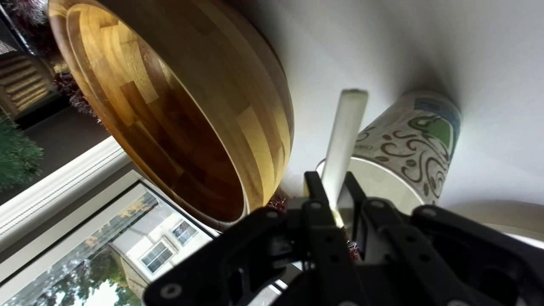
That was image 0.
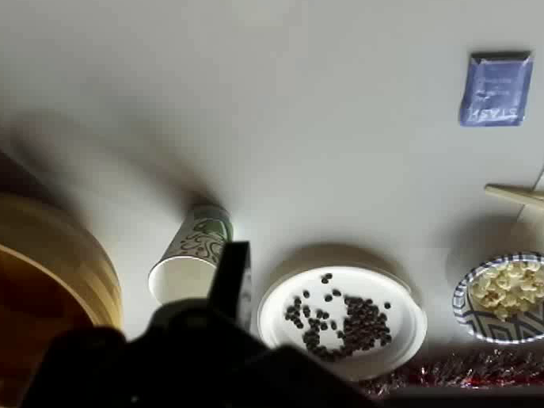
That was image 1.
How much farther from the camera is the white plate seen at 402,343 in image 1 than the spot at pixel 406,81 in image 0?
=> 52.3 cm
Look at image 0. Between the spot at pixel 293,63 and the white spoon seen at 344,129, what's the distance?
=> 22.1 cm
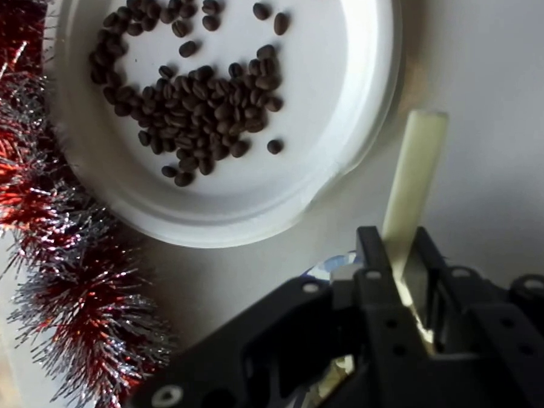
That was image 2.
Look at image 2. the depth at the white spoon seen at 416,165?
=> 13.6 cm
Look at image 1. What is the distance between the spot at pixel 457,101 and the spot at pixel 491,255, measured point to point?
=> 21.7 cm
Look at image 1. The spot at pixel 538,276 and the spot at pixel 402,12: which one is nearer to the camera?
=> the spot at pixel 402,12
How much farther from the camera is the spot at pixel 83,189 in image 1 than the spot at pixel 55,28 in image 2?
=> 41.4 cm
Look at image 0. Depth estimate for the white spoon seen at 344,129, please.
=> 13.5 cm
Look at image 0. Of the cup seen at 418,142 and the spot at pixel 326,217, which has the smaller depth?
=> the spot at pixel 326,217
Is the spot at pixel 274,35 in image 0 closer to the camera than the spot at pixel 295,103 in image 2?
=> no
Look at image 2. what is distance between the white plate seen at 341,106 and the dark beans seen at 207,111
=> 8.1 cm
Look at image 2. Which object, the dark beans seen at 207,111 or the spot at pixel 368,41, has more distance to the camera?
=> the dark beans seen at 207,111
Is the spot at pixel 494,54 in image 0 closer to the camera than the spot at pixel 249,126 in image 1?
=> yes
